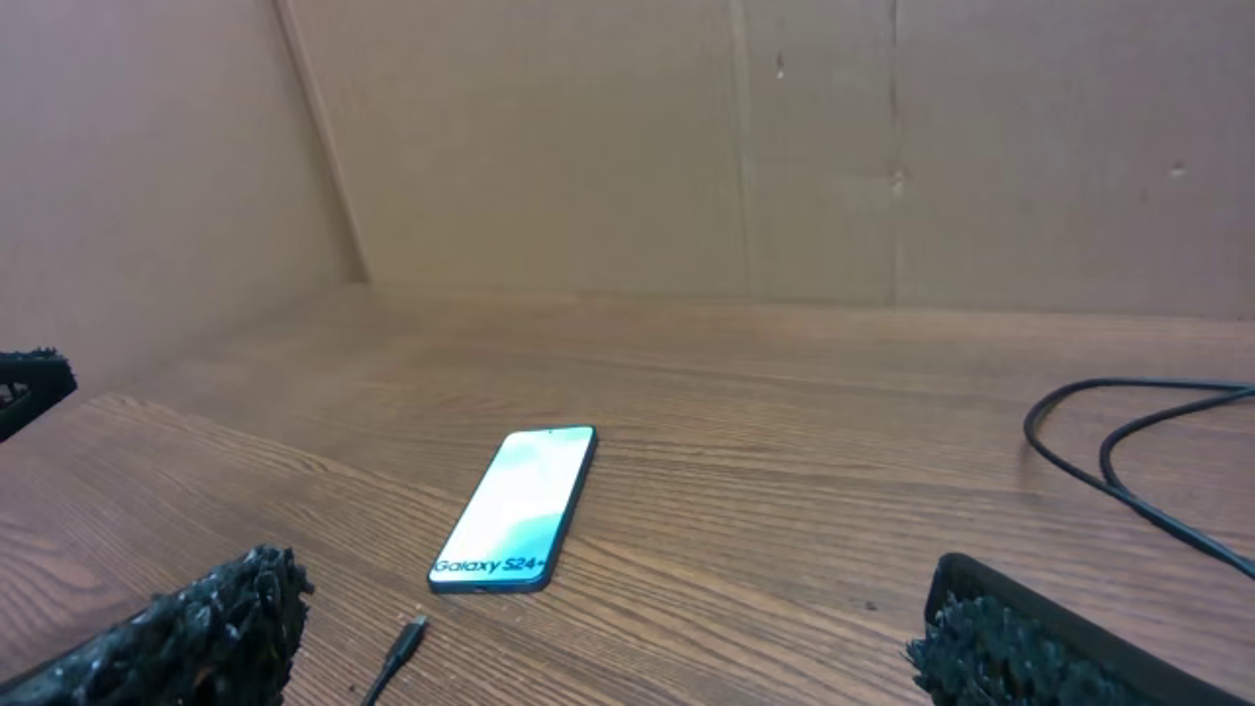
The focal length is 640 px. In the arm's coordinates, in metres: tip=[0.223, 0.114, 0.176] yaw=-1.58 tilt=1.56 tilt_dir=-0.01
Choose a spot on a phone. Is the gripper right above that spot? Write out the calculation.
Phone: at (499, 555)
Spot straight below the gripper: below the image
Error right in the image ≈ -0.107 m
Error up in the image ≈ 0.218 m
Image right, in the arm's axes = (cos(yaw), sin(yaw)) = (cos(-1.58), sin(-1.58)) = (-0.009, -1.000)
Image up, in the arm's axes = (-sin(yaw), cos(yaw)) = (1.000, -0.009)
Move = error right · image right + error up · image up = -0.107 · (-0.009, -1.000) + 0.218 · (1.000, -0.009) = (0.219, 0.105) m
Target = tip + move = (0.223, 0.114) + (0.219, 0.105) = (0.442, 0.219) m
Length of the move = √(0.219² + 0.105²) = 0.243 m
Lined up (within 0.02 m)? 0.243 ≥ 0.02, so no
